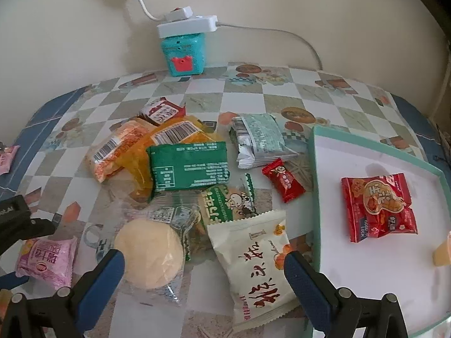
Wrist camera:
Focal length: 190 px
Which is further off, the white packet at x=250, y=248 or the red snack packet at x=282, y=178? It would be the red snack packet.
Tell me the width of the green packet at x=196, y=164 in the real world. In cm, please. About 4.1 centimeters.
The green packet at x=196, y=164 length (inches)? About 2.8 inches, I think.
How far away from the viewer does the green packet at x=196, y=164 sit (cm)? About 17.2 centimeters.
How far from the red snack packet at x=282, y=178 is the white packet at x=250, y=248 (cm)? Around 7.8 centimeters, point to point.
